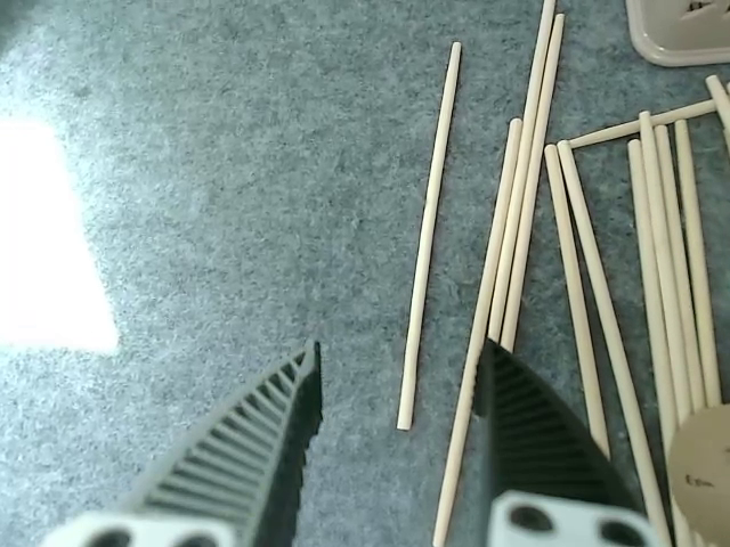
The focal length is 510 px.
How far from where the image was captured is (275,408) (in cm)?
10.6

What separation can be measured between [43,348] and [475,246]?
0.721ft

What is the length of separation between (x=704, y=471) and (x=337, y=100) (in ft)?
0.759

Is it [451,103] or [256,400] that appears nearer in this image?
[256,400]

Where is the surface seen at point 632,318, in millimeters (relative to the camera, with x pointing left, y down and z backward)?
(-114, 19, -219)

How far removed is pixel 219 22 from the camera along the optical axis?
29.8cm

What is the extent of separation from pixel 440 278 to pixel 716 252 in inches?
4.61

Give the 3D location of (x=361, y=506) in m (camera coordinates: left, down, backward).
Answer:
(0.001, 0.098, -0.217)

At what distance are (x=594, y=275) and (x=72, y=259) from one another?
0.844ft

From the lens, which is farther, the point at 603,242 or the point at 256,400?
the point at 603,242

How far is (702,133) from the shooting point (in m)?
0.235

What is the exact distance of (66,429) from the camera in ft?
0.812

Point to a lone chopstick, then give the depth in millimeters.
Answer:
(427, 227), 241 millimeters

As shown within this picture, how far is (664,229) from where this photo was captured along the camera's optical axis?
0.222m

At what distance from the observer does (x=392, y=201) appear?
25.1 centimetres

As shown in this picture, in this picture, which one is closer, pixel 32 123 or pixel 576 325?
pixel 576 325

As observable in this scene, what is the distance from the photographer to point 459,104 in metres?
0.259

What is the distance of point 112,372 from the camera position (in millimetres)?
252
